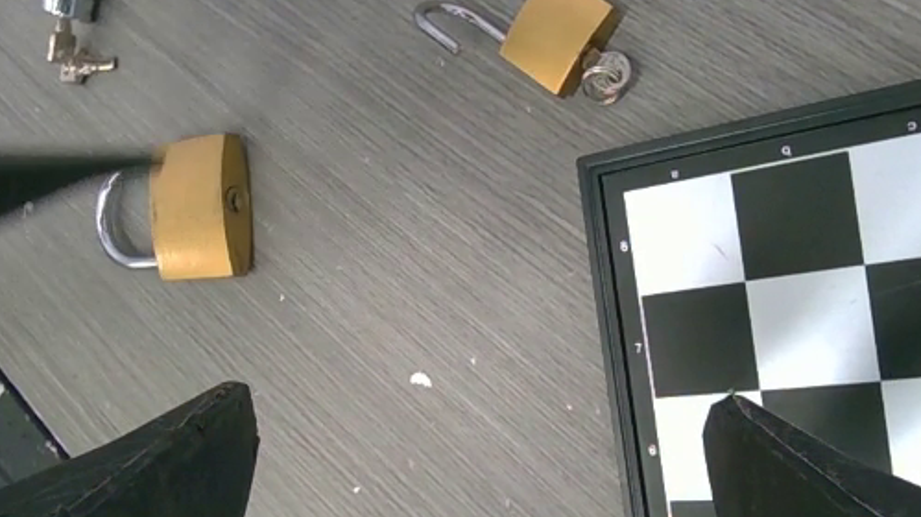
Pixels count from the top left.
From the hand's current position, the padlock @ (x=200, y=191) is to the left.
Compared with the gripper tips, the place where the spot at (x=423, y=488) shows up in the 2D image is lower.
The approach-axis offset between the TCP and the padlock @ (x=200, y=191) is 19 cm.
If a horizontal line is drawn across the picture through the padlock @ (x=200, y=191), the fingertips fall below it.
